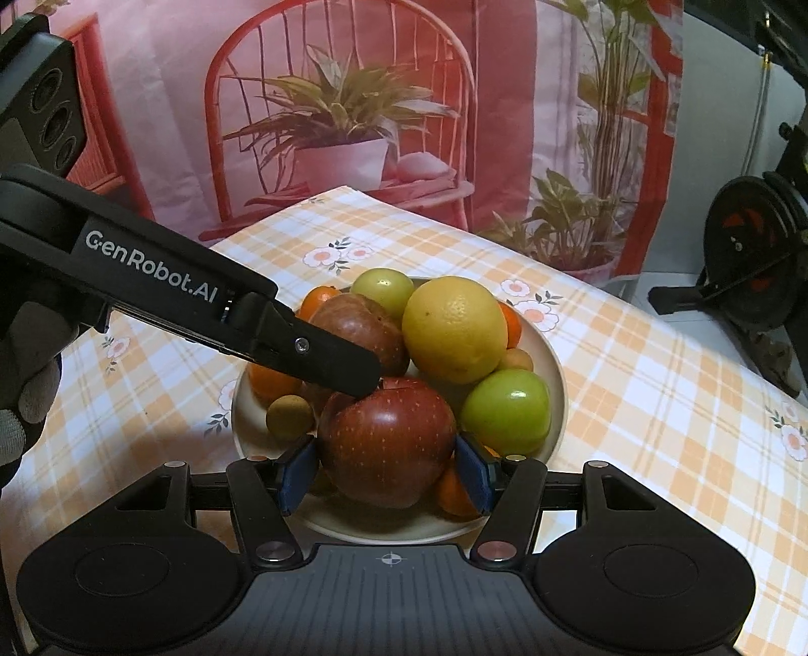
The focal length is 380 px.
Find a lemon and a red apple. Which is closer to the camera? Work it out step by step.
Lemon: pixel (453, 324), depth ≈ 18.1 cm
Red apple: pixel (385, 445), depth ≈ 12.1 cm
Comparison: 12.1 < 18.1
Closer to the camera: red apple
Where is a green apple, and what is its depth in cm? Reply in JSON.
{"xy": [506, 411], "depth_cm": 17.4}
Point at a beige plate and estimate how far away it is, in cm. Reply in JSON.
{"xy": [332, 515], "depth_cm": 16.8}
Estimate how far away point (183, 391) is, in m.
0.257
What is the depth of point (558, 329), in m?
0.274
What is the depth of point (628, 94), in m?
0.473
